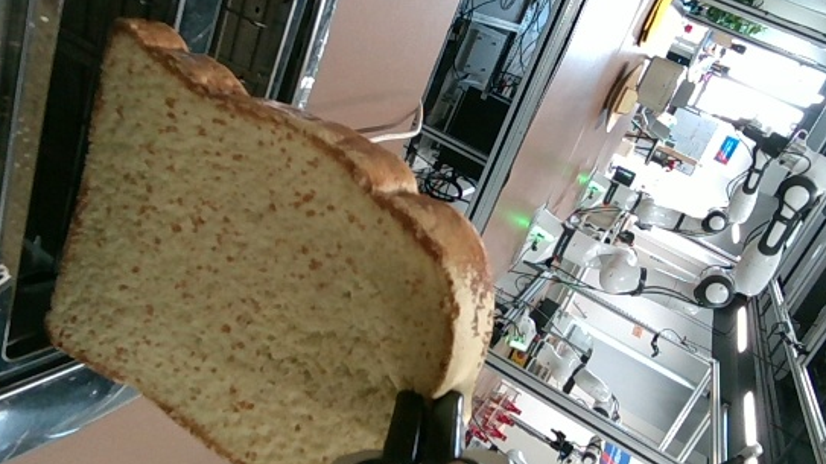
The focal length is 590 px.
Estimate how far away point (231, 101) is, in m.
0.160
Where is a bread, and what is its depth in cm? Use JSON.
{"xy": [259, 297], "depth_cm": 16.4}
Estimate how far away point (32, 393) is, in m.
0.202
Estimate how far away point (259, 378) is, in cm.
16.6
